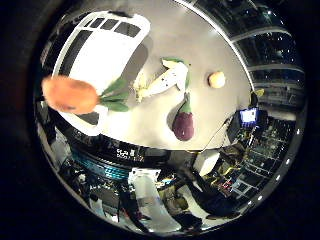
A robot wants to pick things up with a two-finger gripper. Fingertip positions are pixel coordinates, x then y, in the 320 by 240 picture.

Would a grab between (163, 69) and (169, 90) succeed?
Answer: Yes

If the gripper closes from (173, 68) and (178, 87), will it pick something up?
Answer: No

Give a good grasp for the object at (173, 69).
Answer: [[161, 70], [166, 92]]

